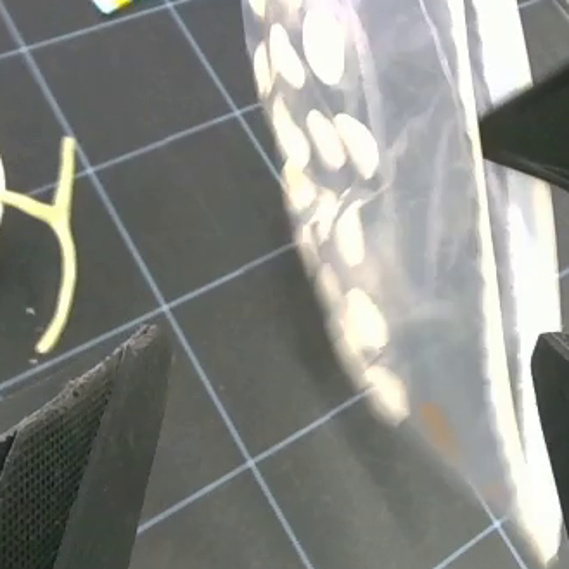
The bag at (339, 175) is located 130 mm from the end effector's fingertips.
